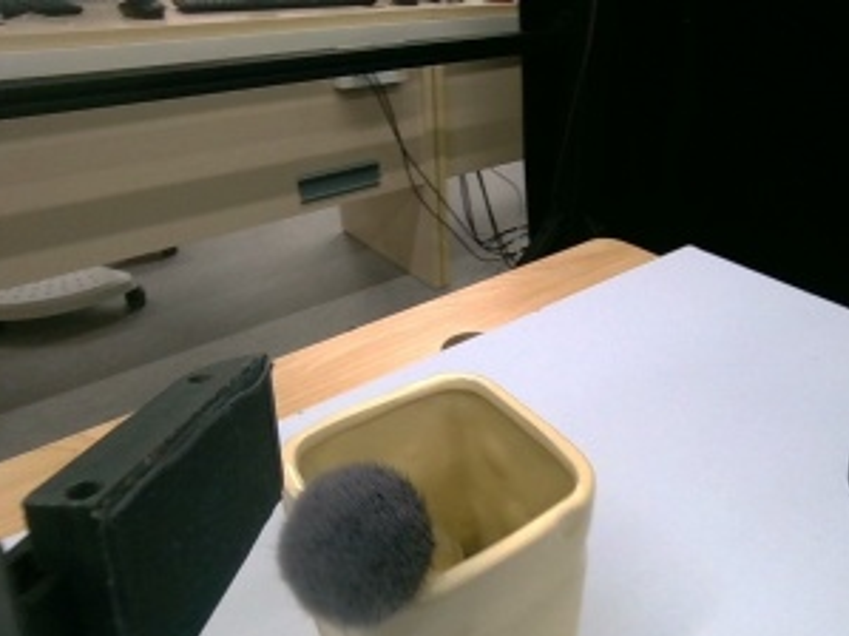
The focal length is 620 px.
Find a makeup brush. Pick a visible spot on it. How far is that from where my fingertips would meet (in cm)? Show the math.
Where the fingertips would meet: at (550, 381), depth ~ 11.4 cm
Makeup brush: at (356, 535), depth ~ 12.6 cm
Ahead = object depth - fingertip depth = 12.6 - 11.4 = 1.2 cm
Right of the fingertips ~ -3.9 cm
Down from the fingertips ~ 3.2 cm
Distance = sqrt(ahead**2 + right**2 + down**2) = sqrt(1.2**2 + (-3.9)**2 + 3.2**2) = 5.2 cm
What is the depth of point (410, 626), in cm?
15.7
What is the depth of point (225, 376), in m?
0.084
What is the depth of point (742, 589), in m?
0.279
